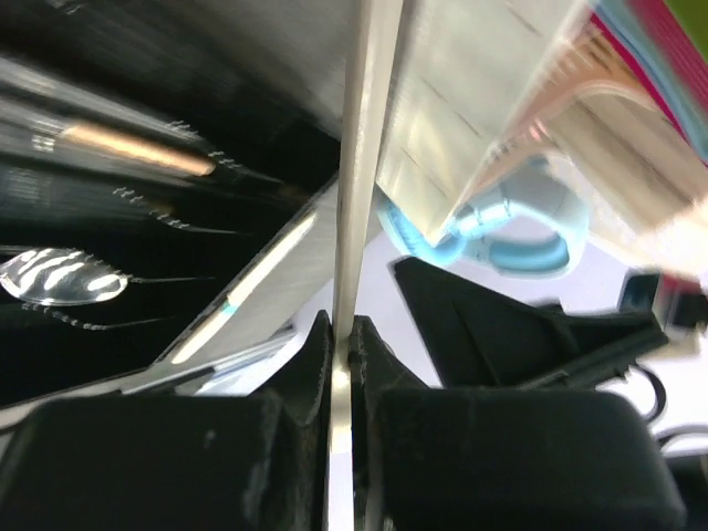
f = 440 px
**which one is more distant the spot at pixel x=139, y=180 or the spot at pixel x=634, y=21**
the spot at pixel x=139, y=180

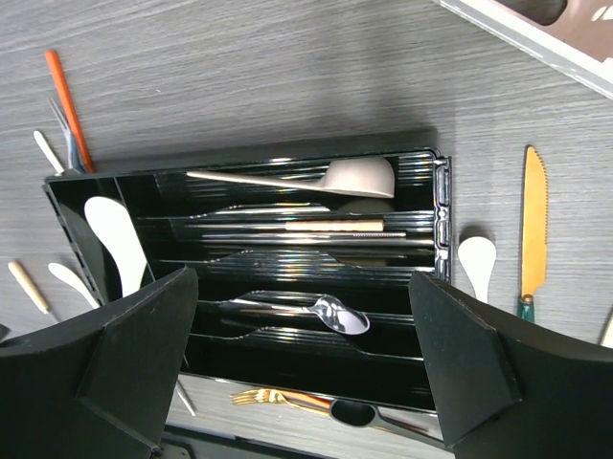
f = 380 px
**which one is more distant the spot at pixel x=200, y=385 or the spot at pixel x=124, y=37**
the spot at pixel x=200, y=385

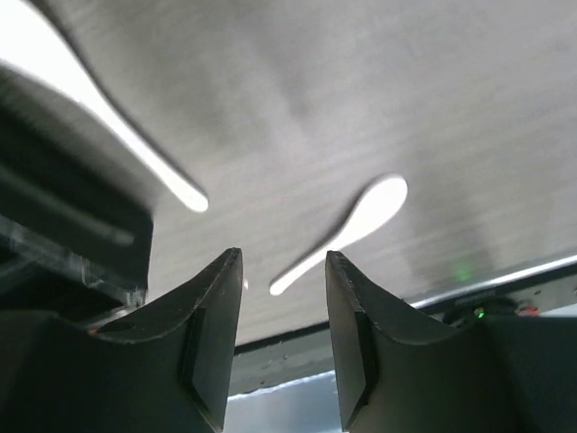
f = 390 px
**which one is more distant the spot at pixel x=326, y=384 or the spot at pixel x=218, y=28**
the spot at pixel x=326, y=384

